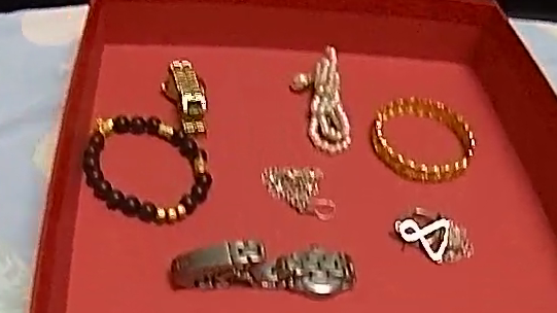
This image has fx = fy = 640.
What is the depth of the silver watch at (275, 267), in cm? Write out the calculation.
True size ≈ 7.5 cm
Opposite edges: (173, 261), (355, 273)
Size in the image = √((355 - 173)² + (273 - 261)²) = 182 px
Depth = focal length × true size / size in the image = 640 × 7.5 / 182 = 26.4 cm
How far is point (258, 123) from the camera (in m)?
0.33
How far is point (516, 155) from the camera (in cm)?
34.1
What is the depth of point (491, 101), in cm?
37.0
